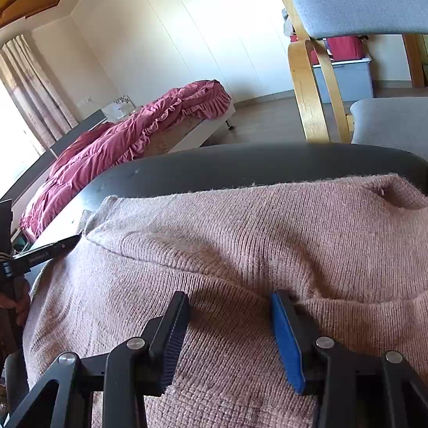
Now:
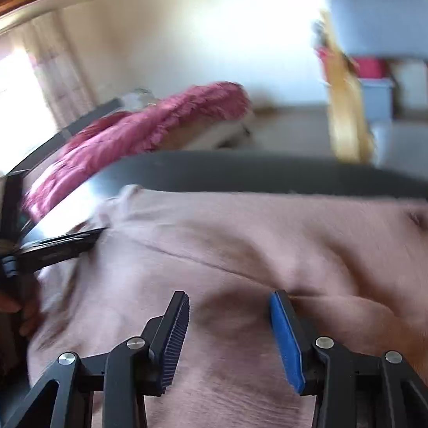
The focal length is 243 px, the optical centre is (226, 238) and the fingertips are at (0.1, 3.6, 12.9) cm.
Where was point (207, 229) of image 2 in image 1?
[167, 232]
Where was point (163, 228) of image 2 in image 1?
[129, 235]
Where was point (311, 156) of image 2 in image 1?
[283, 143]
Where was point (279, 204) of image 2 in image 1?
[235, 197]
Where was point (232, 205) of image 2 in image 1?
[191, 204]
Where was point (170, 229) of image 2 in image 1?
[135, 235]
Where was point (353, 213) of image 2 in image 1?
[309, 196]
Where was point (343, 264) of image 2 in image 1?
[302, 253]
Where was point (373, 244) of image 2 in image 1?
[334, 227]
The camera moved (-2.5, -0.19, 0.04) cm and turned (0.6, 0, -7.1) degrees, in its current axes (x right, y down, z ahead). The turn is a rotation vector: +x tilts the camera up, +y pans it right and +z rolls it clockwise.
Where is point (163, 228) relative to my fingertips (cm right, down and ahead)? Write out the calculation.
In image 1: (129, 235)
Lens distortion: too large to triangulate
Depth ≈ 18.6 cm
Right of the camera ≈ -5.0 cm
Down from the camera ≈ -0.7 cm
From the fingertips = (right, down, depth) − fingertips = (-5.0, -0.7, 18.6) − (0.1, 3.6, 12.9) = (-5.1, -4.3, 5.7) cm
Is that point where the fingertips would close? no
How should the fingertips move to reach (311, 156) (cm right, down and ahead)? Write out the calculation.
In image 1: (283, 143)
Lens distortion: too large to triangulate
Depth ≈ 29.2 cm
Right of the camera ≈ 11.0 cm
Down from the camera ≈ -10.7 cm
From the fingertips = (right, down, depth) − fingertips = (11.0, -10.7, 29.2) − (0.1, 3.6, 12.9) = (10.9, -14.3, 16.3) cm
Is that point where the fingertips would close? no
